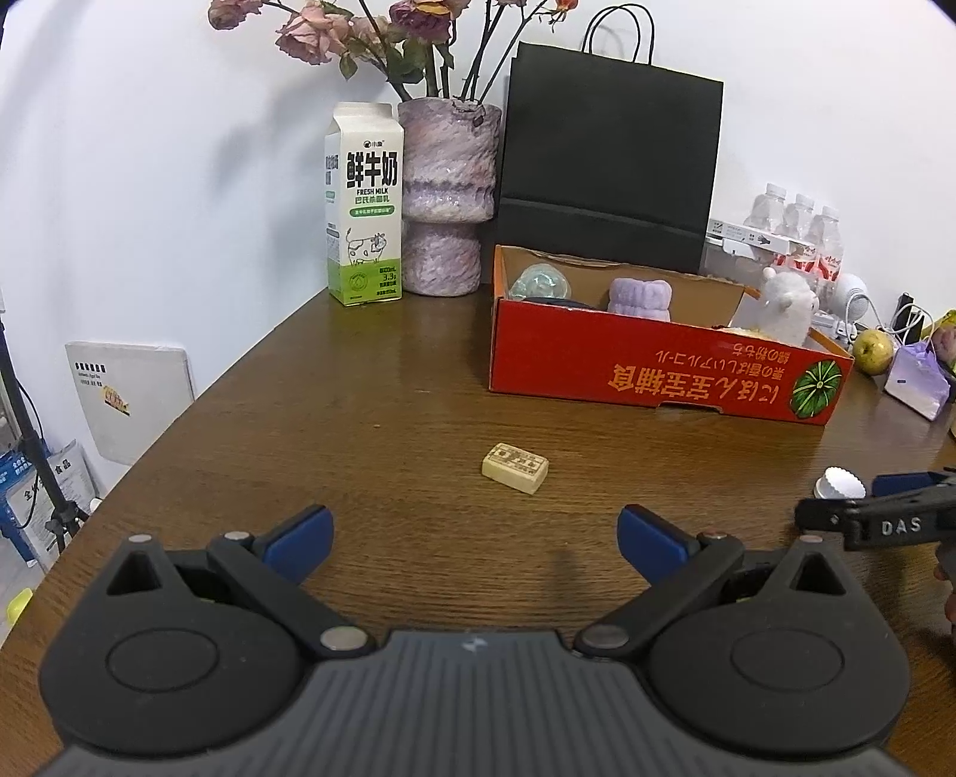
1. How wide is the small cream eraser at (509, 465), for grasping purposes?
2.2cm.
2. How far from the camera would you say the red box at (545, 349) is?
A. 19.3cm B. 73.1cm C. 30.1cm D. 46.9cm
C
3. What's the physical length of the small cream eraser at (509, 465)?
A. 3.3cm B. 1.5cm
A
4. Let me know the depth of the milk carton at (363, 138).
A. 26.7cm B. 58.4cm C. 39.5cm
C
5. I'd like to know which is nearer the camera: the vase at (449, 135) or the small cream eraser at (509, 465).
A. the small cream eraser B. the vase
A
